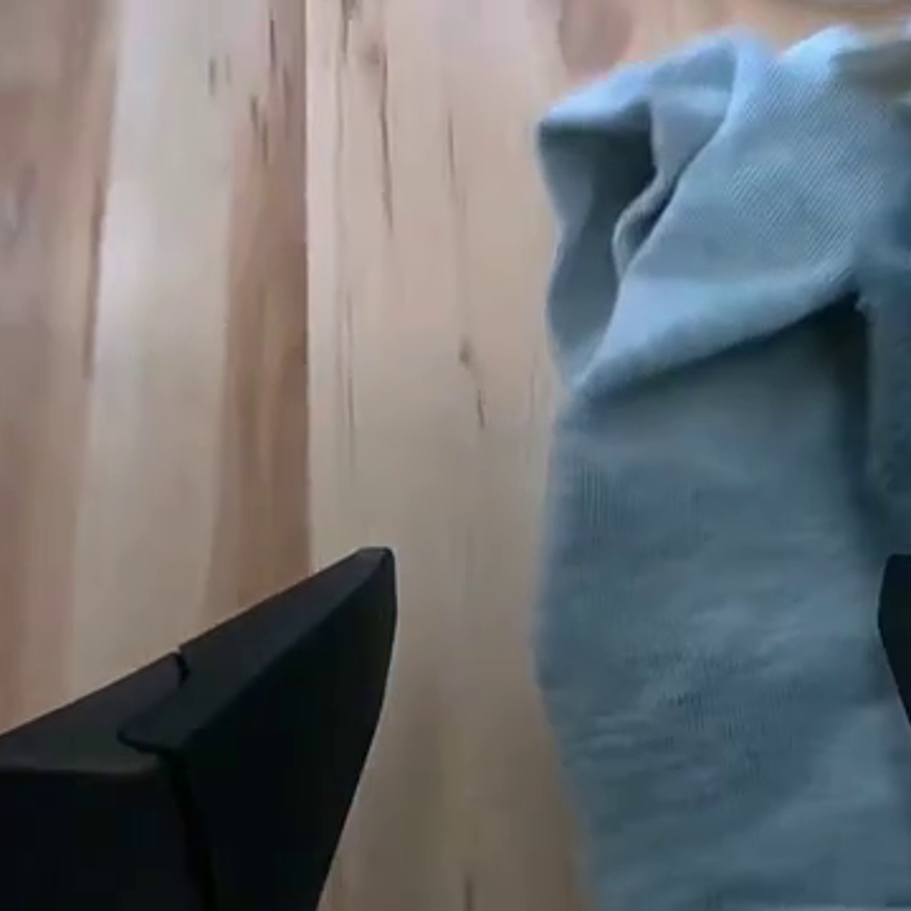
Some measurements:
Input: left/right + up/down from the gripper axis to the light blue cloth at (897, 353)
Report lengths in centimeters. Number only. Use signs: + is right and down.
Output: +4.4, -2.7
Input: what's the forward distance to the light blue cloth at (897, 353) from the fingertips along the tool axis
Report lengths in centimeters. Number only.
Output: 3.5
